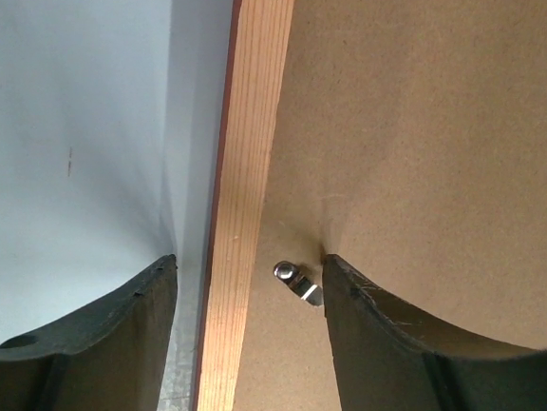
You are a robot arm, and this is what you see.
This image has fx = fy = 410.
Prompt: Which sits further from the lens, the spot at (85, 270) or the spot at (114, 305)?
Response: the spot at (85, 270)

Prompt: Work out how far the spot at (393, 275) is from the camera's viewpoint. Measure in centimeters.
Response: 17.0 cm

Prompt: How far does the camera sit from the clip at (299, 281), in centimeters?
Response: 15.9 cm

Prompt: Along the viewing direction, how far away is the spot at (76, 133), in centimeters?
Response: 12.6 cm

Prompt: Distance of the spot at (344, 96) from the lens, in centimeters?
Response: 13.9 cm

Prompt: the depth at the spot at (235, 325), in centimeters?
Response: 15.3 cm

